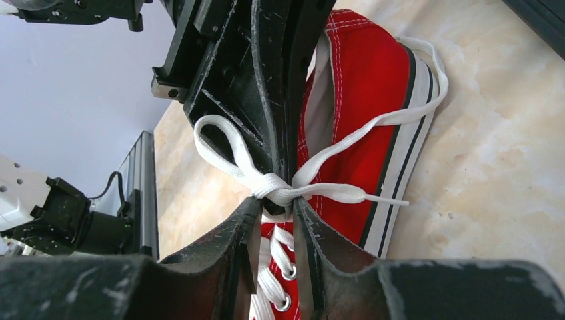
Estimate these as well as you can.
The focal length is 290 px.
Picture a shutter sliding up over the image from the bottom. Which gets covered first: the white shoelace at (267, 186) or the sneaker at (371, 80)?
The white shoelace
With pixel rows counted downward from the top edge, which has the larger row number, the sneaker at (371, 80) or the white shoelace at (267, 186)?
The white shoelace
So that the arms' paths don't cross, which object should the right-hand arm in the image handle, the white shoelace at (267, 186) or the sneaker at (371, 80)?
The sneaker
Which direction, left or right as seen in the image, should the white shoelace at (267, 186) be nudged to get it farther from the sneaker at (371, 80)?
Left
